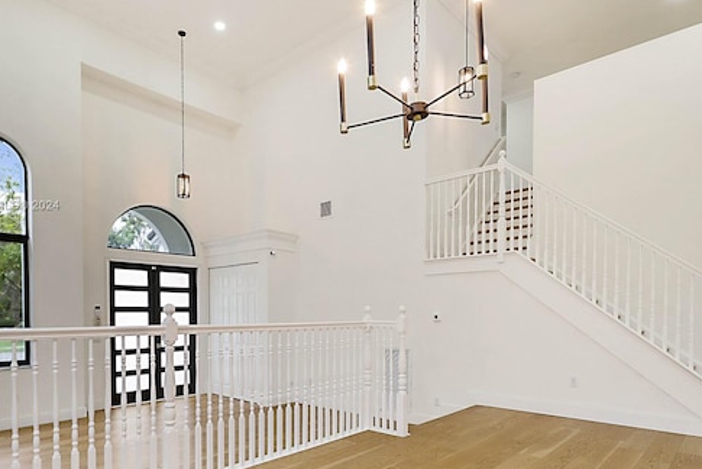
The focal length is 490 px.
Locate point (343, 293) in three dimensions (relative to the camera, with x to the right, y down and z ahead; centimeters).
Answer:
(-11, 84, 720)

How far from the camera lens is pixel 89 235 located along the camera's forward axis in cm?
681

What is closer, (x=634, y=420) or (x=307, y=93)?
(x=634, y=420)

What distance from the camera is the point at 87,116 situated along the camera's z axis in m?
6.89

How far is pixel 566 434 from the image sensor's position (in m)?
4.37

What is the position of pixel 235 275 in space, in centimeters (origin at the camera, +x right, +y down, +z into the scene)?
(-187, 66, 789)

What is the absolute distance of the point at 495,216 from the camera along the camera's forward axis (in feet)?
23.2

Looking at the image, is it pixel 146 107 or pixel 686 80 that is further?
pixel 146 107

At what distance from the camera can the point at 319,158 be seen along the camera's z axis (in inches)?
301

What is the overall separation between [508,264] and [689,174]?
2235 millimetres

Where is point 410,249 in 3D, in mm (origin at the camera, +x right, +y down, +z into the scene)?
(773, 191, 6477)

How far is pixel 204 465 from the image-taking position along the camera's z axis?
438 centimetres

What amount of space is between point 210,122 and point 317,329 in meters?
5.70

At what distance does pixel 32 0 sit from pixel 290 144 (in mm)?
4001

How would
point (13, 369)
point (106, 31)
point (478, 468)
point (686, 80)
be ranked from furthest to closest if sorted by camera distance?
1. point (106, 31)
2. point (686, 80)
3. point (478, 468)
4. point (13, 369)

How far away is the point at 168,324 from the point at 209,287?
5.43 m

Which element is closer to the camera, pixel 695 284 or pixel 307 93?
pixel 695 284

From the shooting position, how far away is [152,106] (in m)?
7.75

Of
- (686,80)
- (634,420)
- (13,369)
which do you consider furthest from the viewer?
(686,80)

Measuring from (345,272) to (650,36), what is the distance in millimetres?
6160

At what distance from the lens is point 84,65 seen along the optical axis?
6.62m

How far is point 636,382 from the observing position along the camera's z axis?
465cm

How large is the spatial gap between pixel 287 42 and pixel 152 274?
4.26 metres
